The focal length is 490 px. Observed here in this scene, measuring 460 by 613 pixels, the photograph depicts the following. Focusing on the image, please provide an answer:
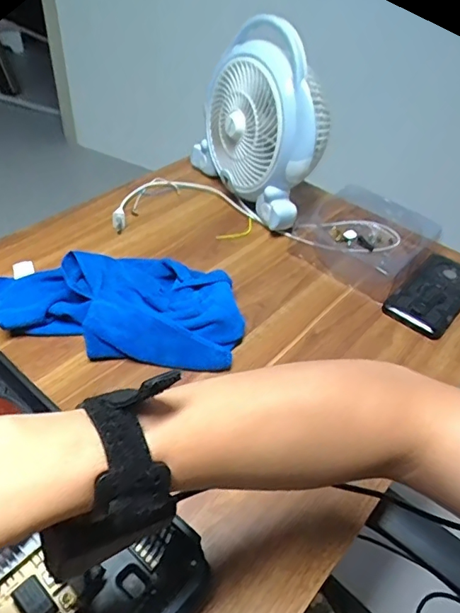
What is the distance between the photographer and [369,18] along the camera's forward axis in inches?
29.64

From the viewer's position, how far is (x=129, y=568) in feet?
1.265

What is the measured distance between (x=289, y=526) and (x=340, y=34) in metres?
0.834

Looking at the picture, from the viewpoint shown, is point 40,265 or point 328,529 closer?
point 328,529

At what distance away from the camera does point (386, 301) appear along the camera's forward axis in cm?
66.7

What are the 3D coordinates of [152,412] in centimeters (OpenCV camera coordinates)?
(-3.9, 5.3, 24.4)

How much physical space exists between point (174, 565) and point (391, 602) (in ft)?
1.569

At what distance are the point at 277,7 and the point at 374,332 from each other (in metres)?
0.848

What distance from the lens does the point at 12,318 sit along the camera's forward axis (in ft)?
1.838

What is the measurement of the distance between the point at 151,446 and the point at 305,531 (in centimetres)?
26.2

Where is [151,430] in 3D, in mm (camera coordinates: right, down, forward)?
(-38, 60, 236)

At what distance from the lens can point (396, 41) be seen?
670mm

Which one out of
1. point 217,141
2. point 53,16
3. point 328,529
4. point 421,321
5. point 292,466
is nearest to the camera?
point 292,466

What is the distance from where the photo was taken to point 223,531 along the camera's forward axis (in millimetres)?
424

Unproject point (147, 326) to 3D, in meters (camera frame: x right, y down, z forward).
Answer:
(-0.094, 0.023, 0.560)

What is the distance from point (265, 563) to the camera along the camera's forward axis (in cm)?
41.3

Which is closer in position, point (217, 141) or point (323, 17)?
point (217, 141)

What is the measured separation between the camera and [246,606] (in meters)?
0.387

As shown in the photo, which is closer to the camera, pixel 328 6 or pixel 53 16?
pixel 328 6

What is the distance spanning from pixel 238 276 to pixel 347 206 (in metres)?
0.314

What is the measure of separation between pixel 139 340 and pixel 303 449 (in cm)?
32.6

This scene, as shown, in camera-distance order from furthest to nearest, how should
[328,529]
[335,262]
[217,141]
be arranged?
[217,141], [335,262], [328,529]

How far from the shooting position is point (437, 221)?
717 millimetres
